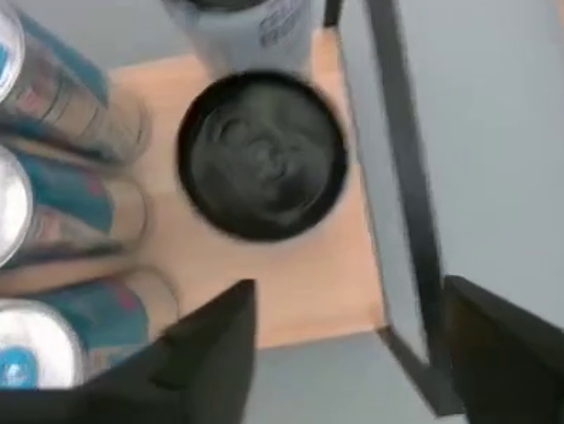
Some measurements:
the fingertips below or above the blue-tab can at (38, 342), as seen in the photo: above
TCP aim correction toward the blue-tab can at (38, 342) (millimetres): 103 to the left, 44 down
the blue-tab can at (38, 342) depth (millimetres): 165
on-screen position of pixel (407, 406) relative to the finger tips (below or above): below
